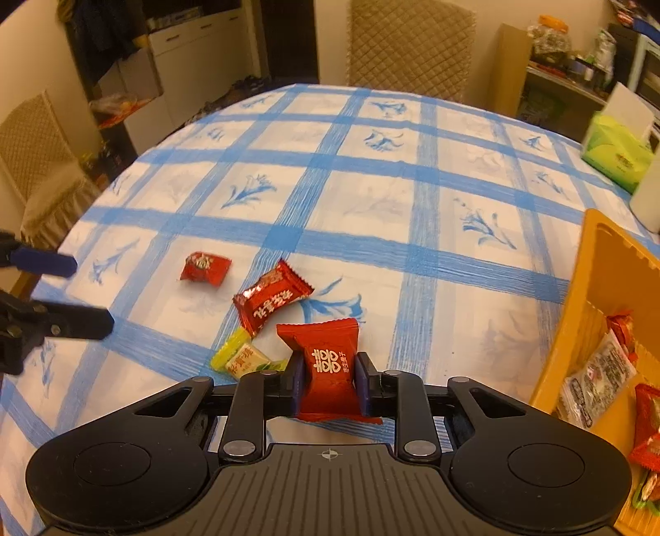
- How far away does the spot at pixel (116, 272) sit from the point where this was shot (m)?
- The spot at pixel (116, 272) sits about 0.239 meters away.
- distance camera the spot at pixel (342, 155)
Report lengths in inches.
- Roughly 12.6 inches from the viewpoint.
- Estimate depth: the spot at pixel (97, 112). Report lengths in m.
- Its depth is about 1.380 meters.
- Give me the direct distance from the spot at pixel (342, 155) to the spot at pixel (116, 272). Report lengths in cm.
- It's about 26.4 centimeters.
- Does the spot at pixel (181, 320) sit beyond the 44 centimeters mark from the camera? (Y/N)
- N
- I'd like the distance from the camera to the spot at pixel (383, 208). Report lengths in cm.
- That's 26.5 centimeters.
